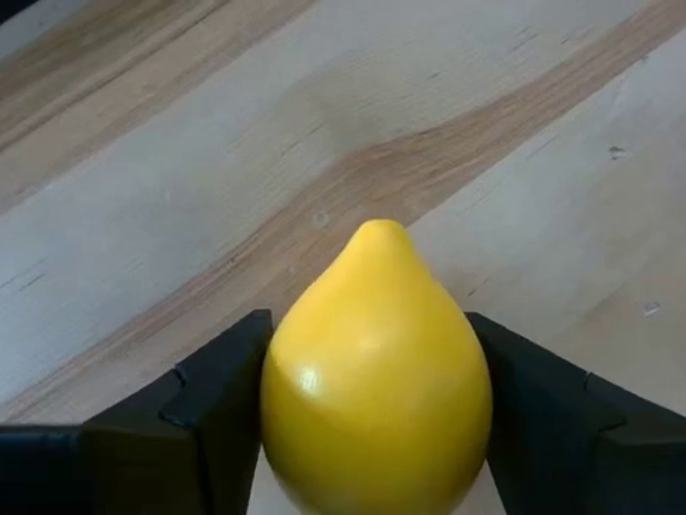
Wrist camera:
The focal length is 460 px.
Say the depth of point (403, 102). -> 11.7 cm or so.
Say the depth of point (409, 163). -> 11.6 cm or so.
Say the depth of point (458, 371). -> 7.7 cm or so.
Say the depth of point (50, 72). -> 10.8 cm or so.
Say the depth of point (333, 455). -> 7.3 cm or so.
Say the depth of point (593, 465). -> 6.2 cm or so.
